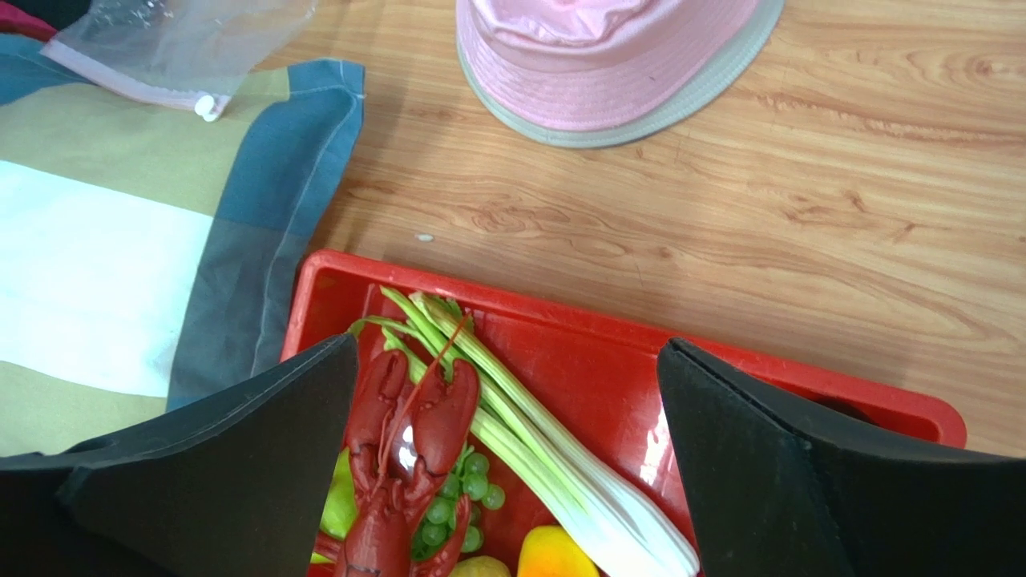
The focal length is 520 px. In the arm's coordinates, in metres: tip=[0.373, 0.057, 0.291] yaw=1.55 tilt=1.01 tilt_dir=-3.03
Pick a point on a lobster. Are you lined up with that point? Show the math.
Lobster: at (441, 425)
Going straight down, the gripper lands at: (577, 345)
Gap right in the image ≈ -0.095 m
Gap up in the image ≈ -0.057 m
Image right, in the arm's axes = (cos(yaw), sin(yaw)) = (cos(1.55), sin(1.55)) = (0.021, 1.000)
Image up, in the arm's axes = (-sin(yaw), cos(yaw)) = (-1.000, 0.021)
Move = gap right × image right + gap up × image up = -0.095 × (0.021, 1.000) + (-0.057) × (-1.000, 0.021) = (0.055, -0.096) m
Target = tip + move = (0.373, 0.057) + (0.055, -0.096) = (0.428, -0.039) m
Length of the move = √(0.055² + (-0.096)²) = 0.111 m
Lined up (within 0.02 m)? 0.111 ≥ 0.02, so no
